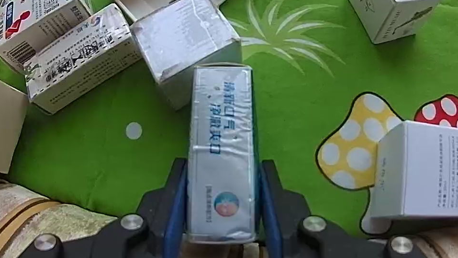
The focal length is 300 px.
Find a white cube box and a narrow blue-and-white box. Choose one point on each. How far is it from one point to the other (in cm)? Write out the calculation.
White cube box: pixel (393, 3), depth ≈ 13.2 cm
Narrow blue-and-white box: pixel (222, 156), depth ≈ 10.7 cm
Difference across the image ≈ 11.3 cm
Depth difference = 13.2 - 10.7 = 2.5 cm
Straight-line distance = √(difference across the image² + depth difference²) = √(11.3² + 2.5²) = 11.6 cm
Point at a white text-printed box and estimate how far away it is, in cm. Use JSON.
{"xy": [448, 173], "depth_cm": 9.7}
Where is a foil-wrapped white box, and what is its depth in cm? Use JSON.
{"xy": [185, 41], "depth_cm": 13.8}
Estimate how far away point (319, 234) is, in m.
0.072
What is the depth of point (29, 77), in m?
0.150
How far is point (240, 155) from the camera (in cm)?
10.7
